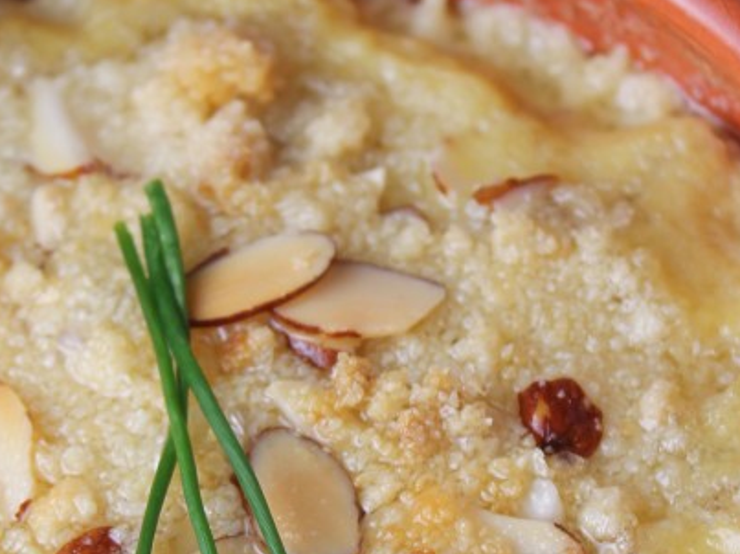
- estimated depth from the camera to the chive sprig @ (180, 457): 33.7 centimeters.
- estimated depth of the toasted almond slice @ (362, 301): 35.8 centimeters.
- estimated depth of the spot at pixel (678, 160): 37.3 centimeters.
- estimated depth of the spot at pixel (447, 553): 34.0 centimeters.
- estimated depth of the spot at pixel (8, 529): 34.5 centimeters.
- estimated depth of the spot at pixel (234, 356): 35.6 centimeters.
